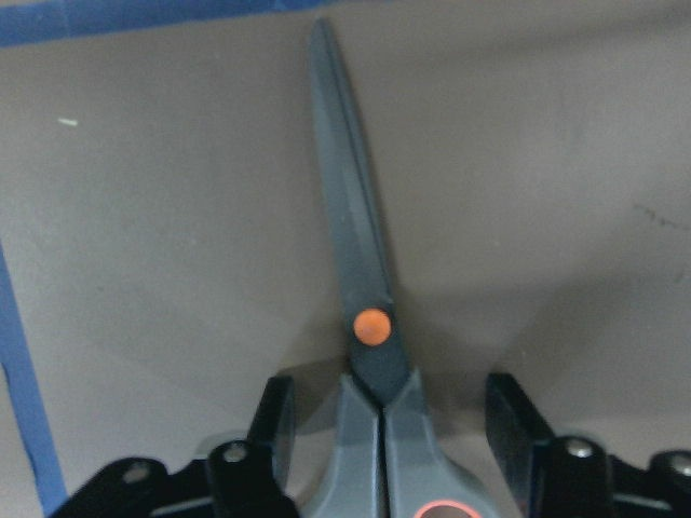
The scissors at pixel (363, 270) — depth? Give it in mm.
about 145 millimetres
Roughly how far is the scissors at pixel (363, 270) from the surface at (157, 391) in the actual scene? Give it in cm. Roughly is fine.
about 8 centimetres
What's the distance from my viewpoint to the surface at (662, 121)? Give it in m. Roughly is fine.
about 0.14 metres
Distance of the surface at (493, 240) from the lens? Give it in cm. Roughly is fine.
about 15 centimetres
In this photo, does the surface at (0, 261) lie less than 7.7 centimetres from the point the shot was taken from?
no
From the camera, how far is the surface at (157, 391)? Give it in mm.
about 158 millimetres
